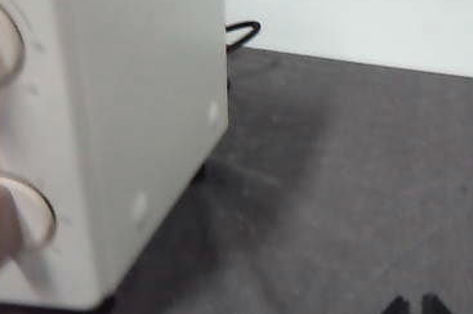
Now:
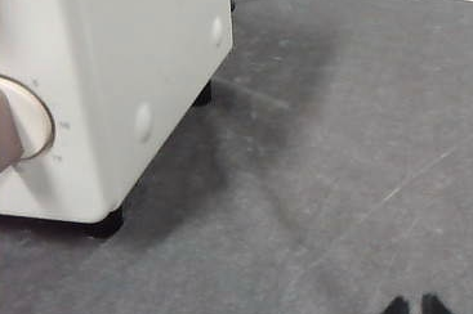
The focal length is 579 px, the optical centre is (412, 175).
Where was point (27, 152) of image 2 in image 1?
[28, 245]
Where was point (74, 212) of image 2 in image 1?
[69, 300]
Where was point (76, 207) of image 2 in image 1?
[72, 295]
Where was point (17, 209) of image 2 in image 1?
[14, 298]
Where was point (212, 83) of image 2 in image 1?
[206, 162]
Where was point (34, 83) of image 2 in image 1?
[38, 180]
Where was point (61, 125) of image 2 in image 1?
[62, 220]
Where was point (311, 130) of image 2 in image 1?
[301, 207]
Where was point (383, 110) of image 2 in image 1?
[371, 185]
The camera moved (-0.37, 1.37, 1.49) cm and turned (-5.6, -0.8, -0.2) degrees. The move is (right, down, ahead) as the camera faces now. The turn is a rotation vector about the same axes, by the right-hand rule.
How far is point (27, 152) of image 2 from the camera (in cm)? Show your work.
In image 1: (28, 245)
Lens distortion: small
With the camera's turn undone = (28, 245) rotated by (5.6, 0.8, 0.2) degrees = (42, 186)
Disparity in y = 186 - 152 = 34 px
Pixels from centre = 186 - 175 = 11 px
Depth = (focal length · move down - pixels from centre · move ahead) / disparity = (579 · 1.37 - 11 · 1.49) / 34 = (793.23 - 16.39) / 34 = 776.84 / 34 = 22.8 cm
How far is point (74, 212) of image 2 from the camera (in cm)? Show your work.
In image 1: (69, 300)
Lens distortion: small
With the camera's turn undone = (69, 300) rotated by (5.6, 0.8, 0.2) degrees = (85, 240)
Disparity in y = 240 - 212 = 28 px
Pixels from centre = 240 - 175 = 65 px
Depth = (focal length · move down - pixels from centre · move ahead) / disparity = (579 · 1.37 - 65 · 1.49) / 28 = (793.23 - 96.85) / 28 = 696.38 / 28 = 24.9 cm
